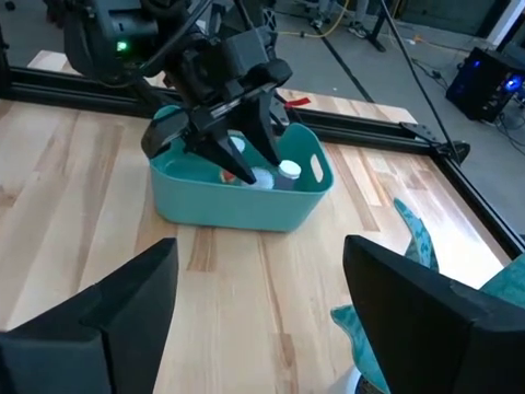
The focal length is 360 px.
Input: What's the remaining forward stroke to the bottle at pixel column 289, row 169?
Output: 309 mm along the approach axis.
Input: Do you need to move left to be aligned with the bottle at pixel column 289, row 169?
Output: no
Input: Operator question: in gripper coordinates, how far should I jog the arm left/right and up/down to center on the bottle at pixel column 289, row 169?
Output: You'd move 52 mm to the right and 65 mm down.
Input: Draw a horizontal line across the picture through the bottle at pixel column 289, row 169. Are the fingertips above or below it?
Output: In the picture, the fingertips are below the bottle at pixel column 289, row 169.
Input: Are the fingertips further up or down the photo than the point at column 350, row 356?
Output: In the photo, the fingertips appear further up.
